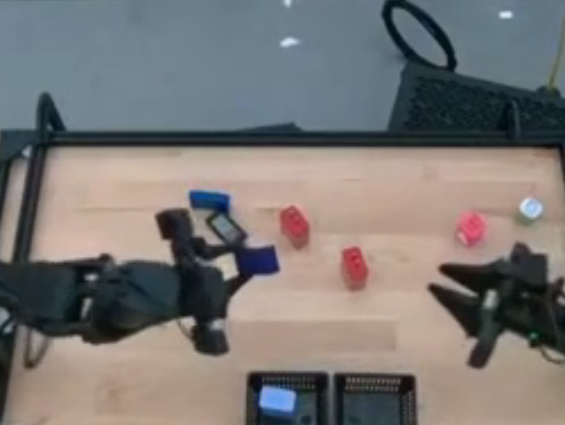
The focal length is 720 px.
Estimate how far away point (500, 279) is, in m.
0.881
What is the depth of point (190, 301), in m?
0.803
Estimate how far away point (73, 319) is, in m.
0.760
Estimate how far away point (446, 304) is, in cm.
86.1
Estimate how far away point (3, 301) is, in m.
0.746
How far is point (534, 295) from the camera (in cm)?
78.2
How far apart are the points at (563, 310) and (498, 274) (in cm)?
8.6
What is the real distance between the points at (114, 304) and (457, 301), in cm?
39.5
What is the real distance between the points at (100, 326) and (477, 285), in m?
0.455
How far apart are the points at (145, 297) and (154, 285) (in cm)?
1.6
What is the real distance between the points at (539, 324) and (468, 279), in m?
0.102
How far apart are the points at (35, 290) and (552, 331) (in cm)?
57.5
